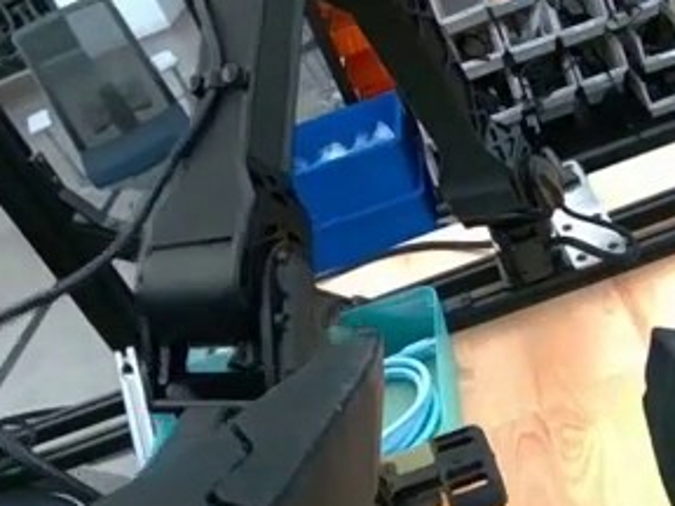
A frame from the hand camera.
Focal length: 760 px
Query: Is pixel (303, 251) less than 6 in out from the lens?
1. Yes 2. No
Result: 2
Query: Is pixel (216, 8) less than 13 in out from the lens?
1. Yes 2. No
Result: 2
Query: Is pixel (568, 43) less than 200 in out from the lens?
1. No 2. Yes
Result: 2
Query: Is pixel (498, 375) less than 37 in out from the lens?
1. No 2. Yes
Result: 2
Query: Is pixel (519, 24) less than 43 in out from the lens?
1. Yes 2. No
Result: 2
